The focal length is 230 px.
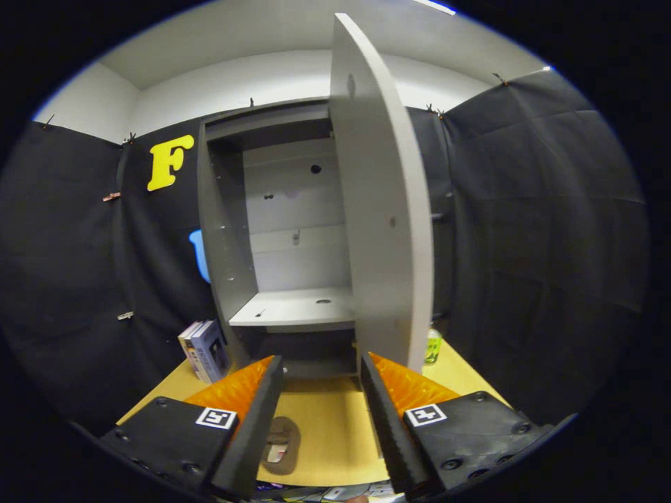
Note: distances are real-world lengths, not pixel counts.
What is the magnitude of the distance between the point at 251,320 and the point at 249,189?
52.0cm

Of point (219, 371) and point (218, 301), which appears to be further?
point (219, 371)

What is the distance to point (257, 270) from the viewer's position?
2.610 ft

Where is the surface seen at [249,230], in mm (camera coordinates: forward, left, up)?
(778, 308, 90)

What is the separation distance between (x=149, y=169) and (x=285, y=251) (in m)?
0.959

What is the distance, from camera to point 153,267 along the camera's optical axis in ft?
2.865

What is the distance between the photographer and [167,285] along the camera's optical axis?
896mm

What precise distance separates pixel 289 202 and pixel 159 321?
985 mm

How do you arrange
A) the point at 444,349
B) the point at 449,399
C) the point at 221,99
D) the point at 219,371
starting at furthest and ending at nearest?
the point at 221,99 → the point at 444,349 → the point at 219,371 → the point at 449,399

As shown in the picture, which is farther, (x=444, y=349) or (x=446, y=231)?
(x=446, y=231)

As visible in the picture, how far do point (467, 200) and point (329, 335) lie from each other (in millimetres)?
922

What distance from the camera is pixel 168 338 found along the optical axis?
911 mm

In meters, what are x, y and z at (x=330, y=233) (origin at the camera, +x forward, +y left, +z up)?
(0.787, 0.018, 0.071)

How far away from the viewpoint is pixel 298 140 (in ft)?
2.350

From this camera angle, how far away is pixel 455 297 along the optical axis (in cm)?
105.6

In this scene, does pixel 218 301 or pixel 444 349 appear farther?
pixel 444 349

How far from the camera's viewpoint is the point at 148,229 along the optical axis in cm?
87.3

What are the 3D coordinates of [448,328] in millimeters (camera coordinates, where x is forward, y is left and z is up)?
(1090, -629, -478)

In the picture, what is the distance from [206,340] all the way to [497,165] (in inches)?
52.95

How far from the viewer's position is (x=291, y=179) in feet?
2.505

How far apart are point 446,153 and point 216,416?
1.301 metres

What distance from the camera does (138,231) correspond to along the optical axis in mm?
843

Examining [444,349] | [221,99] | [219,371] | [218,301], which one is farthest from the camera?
[221,99]
